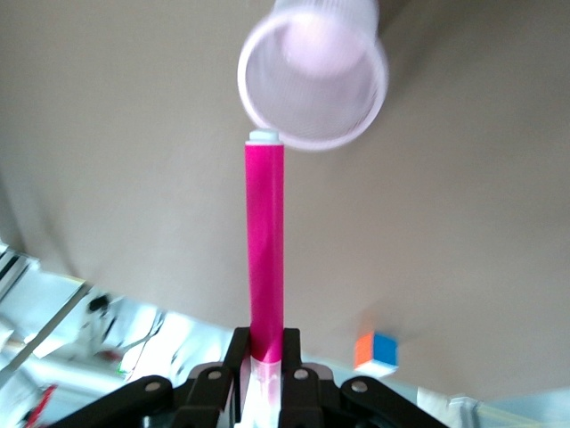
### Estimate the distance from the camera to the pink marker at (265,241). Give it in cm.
Looking through the camera, the pink marker at (265,241) is about 12.9 cm away.

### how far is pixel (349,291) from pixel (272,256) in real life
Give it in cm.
The 3D distance between pixel (272,256) and pixel (349,291) comes to 45.2 cm.

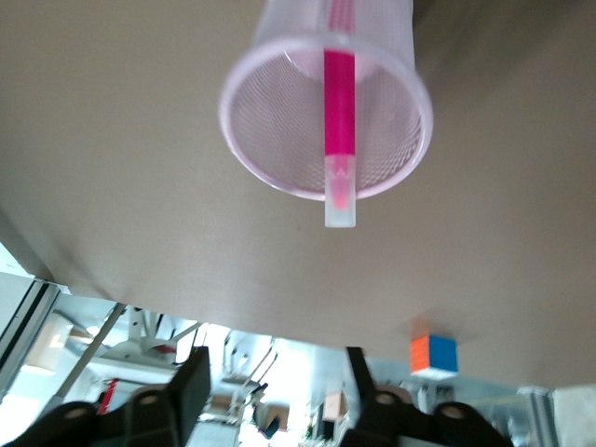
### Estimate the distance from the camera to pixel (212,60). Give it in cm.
Looking through the camera, pixel (212,60) is about 22.9 cm away.

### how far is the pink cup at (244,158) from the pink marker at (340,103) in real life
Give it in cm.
The 3D distance between the pink marker at (340,103) and the pink cup at (244,158) comes to 5.2 cm.

